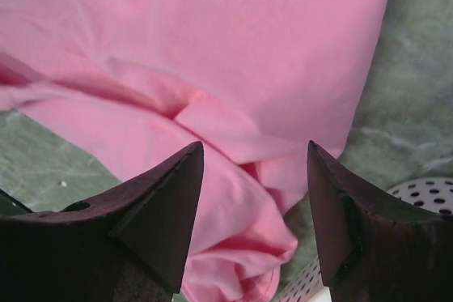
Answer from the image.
Input: How far am I from the white perforated basket at pixel (437, 194), measured at the fingertips in centimetres? A rough figure will do.
Output: 13 cm
